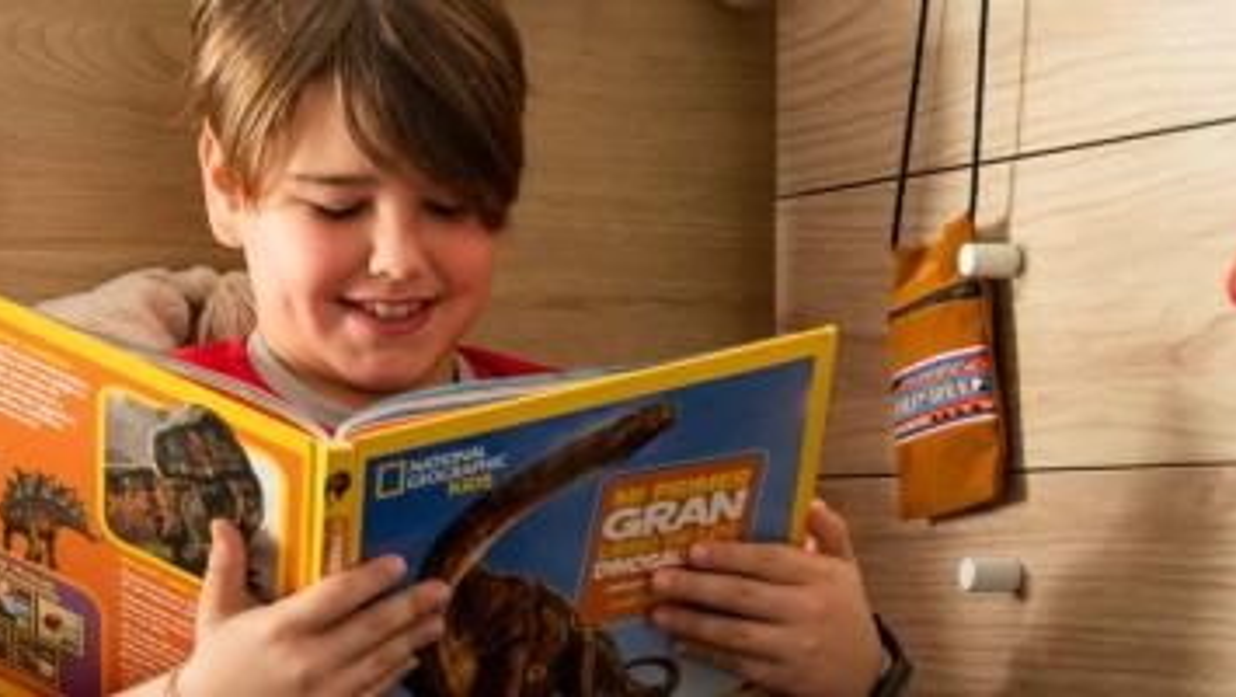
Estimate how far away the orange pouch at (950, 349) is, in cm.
130.9
